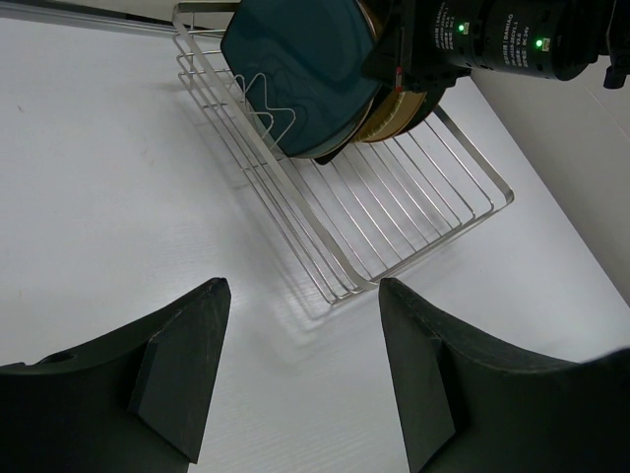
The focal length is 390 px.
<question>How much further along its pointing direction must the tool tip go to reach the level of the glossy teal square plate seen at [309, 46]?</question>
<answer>35.3 cm.</answer>
